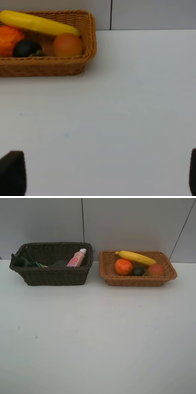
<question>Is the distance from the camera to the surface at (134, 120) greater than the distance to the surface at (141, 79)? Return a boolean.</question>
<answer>False</answer>
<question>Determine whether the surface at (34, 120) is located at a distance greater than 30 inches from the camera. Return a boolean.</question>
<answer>False</answer>
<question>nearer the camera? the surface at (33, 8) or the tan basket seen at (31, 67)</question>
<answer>tan basket seen at (31, 67)</answer>
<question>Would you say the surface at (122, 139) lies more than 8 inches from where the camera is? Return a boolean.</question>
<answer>True</answer>
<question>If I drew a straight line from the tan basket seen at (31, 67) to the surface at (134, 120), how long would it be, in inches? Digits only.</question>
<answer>9.1</answer>
